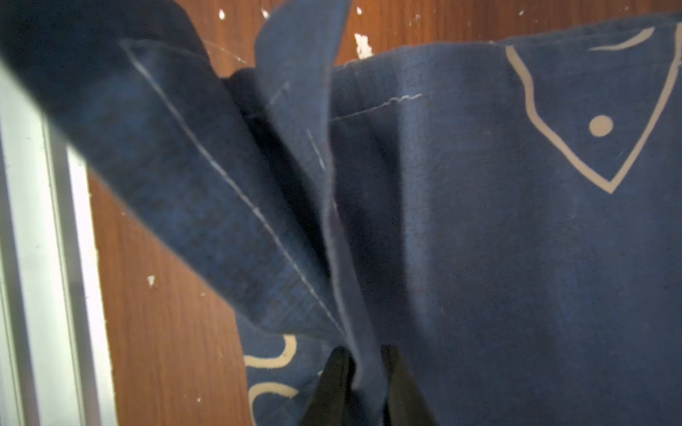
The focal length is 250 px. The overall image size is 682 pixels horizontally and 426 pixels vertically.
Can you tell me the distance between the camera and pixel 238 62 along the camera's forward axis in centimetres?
13.6

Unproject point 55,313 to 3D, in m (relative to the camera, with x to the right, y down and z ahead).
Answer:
(-0.149, 0.049, 0.136)

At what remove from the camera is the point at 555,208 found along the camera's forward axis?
0.401 feet

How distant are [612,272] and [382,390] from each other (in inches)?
5.29

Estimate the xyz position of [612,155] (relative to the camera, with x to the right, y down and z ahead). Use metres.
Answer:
(0.136, -0.027, 0.121)

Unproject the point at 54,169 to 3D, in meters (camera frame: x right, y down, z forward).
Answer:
(-0.146, -0.021, 0.133)

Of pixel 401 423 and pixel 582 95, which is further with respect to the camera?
pixel 582 95

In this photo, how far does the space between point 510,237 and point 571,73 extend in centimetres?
8.3

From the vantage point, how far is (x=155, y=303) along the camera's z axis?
0.442 ft

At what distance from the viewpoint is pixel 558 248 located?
0.122 meters

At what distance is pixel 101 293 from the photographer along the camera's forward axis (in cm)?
13.5

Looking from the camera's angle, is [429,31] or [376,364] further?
[429,31]

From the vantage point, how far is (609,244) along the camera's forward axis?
12.1 cm

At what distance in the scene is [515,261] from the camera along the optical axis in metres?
0.121

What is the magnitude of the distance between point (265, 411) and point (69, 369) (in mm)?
108

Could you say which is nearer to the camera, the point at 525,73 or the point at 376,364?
the point at 376,364

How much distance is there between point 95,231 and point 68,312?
0.042m

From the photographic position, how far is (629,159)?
121mm

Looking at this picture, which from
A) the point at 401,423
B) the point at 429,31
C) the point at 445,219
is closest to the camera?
the point at 401,423

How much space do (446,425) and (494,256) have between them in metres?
0.079

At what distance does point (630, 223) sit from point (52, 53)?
0.701ft

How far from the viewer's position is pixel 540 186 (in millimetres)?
122

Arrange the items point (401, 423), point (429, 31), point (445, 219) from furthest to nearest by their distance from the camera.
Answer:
point (429, 31)
point (445, 219)
point (401, 423)
